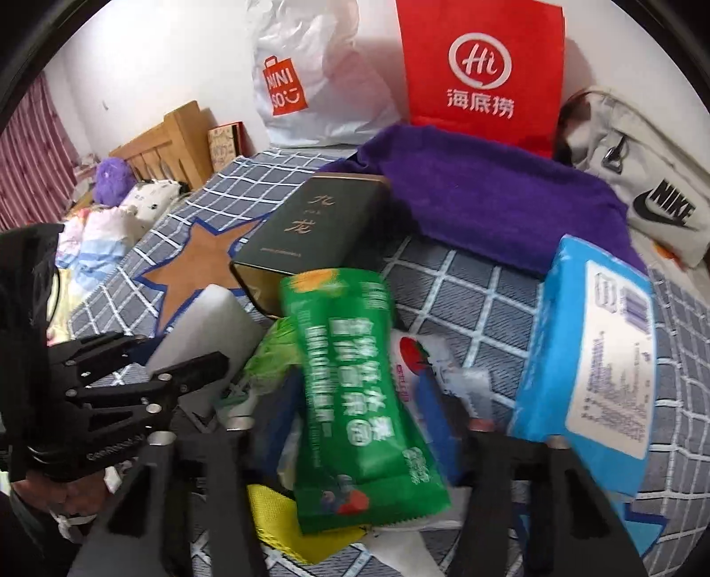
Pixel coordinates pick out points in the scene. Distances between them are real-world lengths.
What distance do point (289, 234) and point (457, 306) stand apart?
0.13m

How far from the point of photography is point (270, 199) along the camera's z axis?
32.3cm

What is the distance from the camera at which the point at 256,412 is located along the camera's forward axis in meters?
0.08

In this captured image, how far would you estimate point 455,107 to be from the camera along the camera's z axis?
0.992 ft

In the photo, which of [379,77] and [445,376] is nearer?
[445,376]

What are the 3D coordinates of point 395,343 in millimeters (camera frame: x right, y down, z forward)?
(17, 20, 134)

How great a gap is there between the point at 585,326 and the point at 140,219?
129.4cm

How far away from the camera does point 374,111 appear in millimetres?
346

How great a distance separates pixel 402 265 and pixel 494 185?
183mm

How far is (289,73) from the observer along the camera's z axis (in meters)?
0.28

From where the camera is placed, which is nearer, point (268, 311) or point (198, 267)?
point (268, 311)

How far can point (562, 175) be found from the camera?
10.43 inches

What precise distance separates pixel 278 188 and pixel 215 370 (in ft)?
0.90

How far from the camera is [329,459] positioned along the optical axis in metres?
0.09

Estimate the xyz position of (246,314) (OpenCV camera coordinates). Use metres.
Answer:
(-0.075, 0.008, 0.169)

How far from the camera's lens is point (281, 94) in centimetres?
31.7

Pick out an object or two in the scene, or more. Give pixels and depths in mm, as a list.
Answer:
- green packet (355, 399): 105 mm

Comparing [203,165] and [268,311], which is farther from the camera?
[203,165]
